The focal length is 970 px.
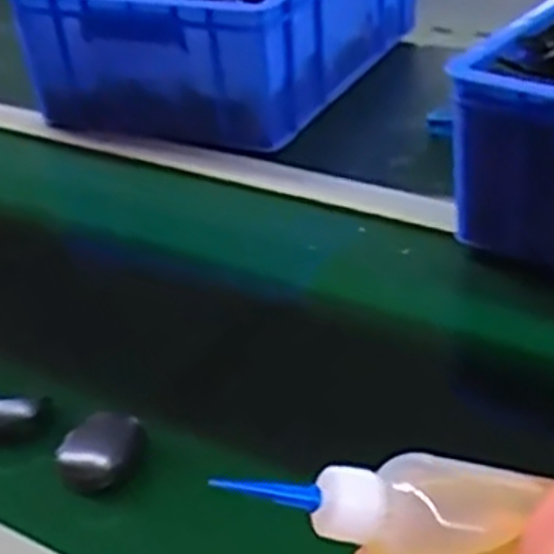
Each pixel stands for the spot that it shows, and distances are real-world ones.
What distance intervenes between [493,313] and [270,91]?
0.311m

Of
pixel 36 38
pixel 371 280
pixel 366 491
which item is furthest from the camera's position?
pixel 36 38

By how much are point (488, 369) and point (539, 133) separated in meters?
0.206

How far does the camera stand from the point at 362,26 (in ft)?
3.505

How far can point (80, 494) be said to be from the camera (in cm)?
58.3

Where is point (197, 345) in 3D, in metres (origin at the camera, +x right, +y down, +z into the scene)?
(-0.083, 0.072, 1.020)

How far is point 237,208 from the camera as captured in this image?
0.851m

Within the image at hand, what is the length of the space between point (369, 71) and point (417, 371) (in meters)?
0.409

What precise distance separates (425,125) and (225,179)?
0.221 meters

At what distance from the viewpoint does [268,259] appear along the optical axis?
0.870 m

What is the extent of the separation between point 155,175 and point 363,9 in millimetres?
352

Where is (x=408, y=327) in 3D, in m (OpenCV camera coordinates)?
(0.111, 0.042, 0.808)

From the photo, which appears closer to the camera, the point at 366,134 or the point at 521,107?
the point at 521,107

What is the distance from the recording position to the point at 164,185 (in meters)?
0.867

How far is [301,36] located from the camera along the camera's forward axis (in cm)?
95.6

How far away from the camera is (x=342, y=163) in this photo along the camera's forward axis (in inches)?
36.13

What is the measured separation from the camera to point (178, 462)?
1.937 ft

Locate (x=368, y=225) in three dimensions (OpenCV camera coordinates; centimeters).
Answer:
(7.6, -4.3, 80.1)

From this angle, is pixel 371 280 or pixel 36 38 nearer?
pixel 371 280

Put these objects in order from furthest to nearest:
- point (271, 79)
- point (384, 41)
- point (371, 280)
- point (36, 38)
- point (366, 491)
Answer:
point (384, 41) → point (36, 38) → point (271, 79) → point (371, 280) → point (366, 491)

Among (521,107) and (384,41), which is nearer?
(521,107)

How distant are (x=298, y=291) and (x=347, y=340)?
0.061m

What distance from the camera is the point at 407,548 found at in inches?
10.50
